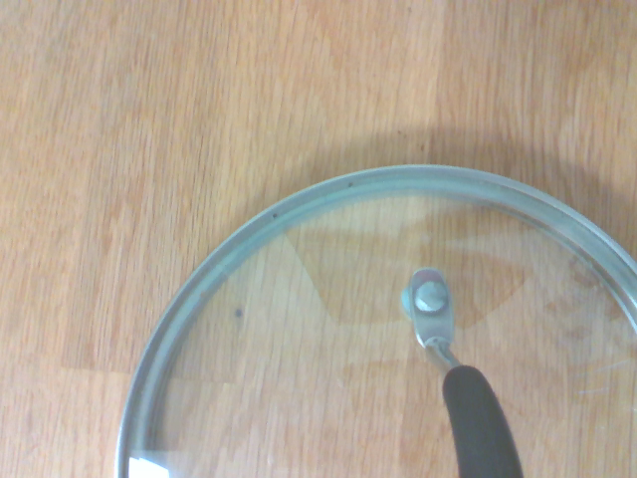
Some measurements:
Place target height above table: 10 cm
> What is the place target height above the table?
10 cm
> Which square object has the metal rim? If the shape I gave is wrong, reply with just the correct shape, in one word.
Round
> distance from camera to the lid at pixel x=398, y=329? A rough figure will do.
The depth is 18 cm.
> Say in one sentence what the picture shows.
A round, clear glass lid with a metal rim and a dark handle is on a wooden surface, partly out of view.
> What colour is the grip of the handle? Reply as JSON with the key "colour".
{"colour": "dark grey"}
